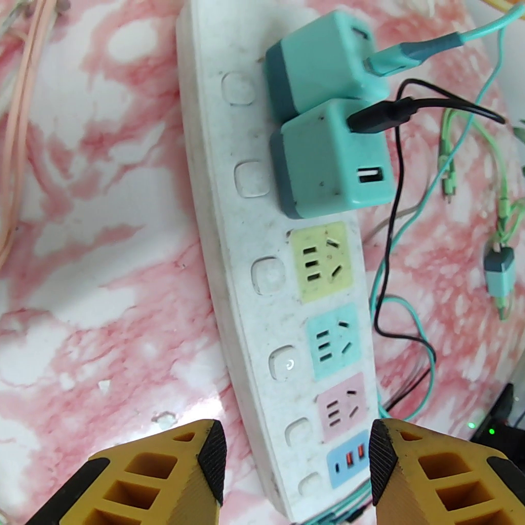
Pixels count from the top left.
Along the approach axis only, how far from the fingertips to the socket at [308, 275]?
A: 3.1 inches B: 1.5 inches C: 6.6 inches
A
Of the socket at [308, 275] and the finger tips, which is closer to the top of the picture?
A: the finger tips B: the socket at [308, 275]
B
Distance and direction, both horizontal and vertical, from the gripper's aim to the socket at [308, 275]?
Right 0.6 inches and up 0.2 inches
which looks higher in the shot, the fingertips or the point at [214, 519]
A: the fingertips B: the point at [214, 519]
A
